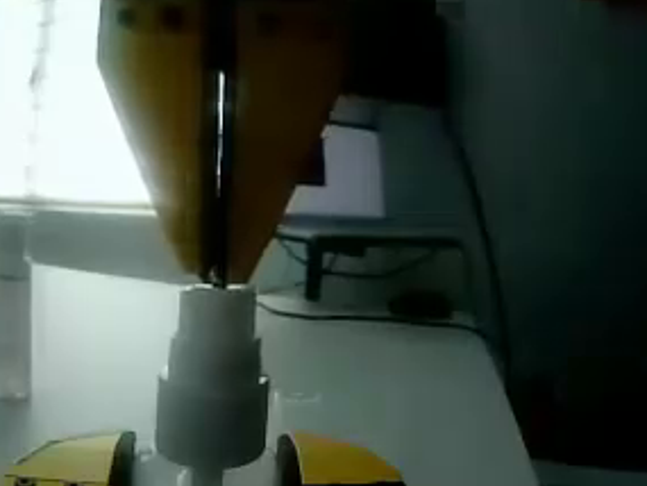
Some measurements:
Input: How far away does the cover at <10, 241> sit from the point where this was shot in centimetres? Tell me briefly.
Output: Around 24.2 centimetres.
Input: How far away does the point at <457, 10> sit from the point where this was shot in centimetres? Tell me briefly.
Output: Around 103.5 centimetres.
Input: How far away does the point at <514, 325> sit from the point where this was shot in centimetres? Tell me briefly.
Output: Around 100.2 centimetres.
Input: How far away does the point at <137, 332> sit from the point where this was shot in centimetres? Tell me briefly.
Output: Around 48.6 centimetres.
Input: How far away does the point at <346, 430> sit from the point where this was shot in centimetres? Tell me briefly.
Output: Around 28.7 centimetres.
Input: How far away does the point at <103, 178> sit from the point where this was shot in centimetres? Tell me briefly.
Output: Around 147.7 centimetres.
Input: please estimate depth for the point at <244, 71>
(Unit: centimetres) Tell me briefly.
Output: It's about 8.1 centimetres away.
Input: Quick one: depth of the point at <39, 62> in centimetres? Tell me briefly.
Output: Its depth is about 154.7 centimetres.
